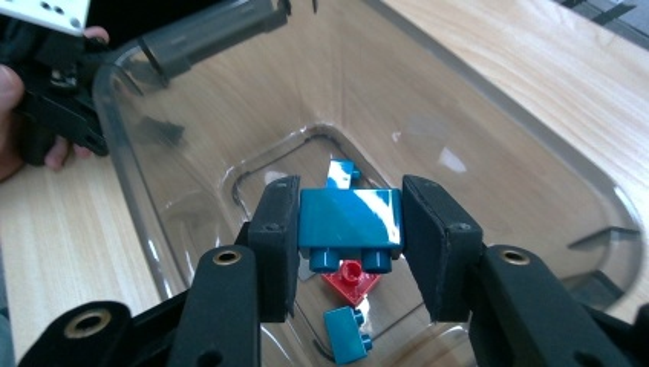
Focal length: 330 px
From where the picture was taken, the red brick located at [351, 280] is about 0.223 m away.
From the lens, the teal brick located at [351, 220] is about 0.096 m away.
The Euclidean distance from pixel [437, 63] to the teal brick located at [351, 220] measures 0.114 m.
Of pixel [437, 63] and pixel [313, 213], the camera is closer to pixel [313, 213].
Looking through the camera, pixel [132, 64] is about 0.192 m away.
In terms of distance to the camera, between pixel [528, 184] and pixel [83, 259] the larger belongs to pixel [83, 259].
